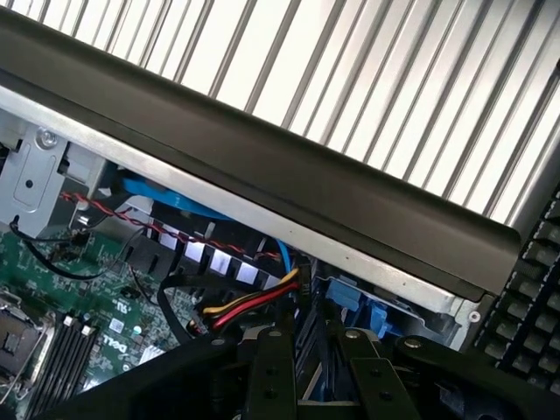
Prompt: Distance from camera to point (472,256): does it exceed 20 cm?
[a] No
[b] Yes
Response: a

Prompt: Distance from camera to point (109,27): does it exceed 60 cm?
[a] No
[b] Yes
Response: a

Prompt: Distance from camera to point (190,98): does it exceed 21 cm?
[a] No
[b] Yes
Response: a

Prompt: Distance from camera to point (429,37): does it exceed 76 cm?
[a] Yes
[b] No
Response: b

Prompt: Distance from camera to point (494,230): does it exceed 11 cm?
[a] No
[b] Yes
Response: b

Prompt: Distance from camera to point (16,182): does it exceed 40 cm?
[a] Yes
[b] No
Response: b

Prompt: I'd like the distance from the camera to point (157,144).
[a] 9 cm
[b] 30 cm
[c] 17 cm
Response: c

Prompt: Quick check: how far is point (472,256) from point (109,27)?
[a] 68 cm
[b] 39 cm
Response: b

